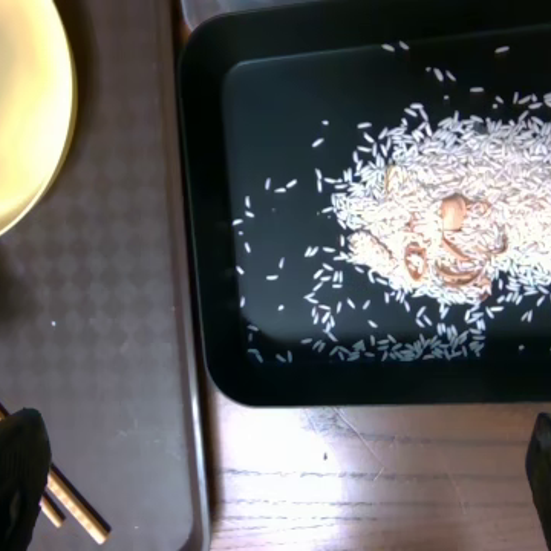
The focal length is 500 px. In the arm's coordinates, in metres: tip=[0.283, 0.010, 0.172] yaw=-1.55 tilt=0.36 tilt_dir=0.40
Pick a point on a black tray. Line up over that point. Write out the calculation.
Black tray: pixel (288, 68)
Where the gripper would land: (327, 304)
Error right in the image ≈ -0.022 m
Error up in the image ≈ 0.125 m
Image right, in the arm's axes = (cos(yaw), sin(yaw)) = (cos(-1.55), sin(-1.55)) = (0.021, -1.000)
Image up, in the arm's axes = (-sin(yaw), cos(yaw)) = (1.000, 0.021)
Move = error right × image right + error up × image up = -0.022 × (0.021, -1.000) + 0.125 × (1.000, 0.021) = (0.125, 0.025) m
New position = tip + move = (0.283, 0.010) + (0.125, 0.025) = (0.408, 0.035) m
Length of the move = √(0.125² + 0.025²) = 0.127 m
Lined up before moving (within 0.02 m)? 0.127 ≥ 0.02, so no
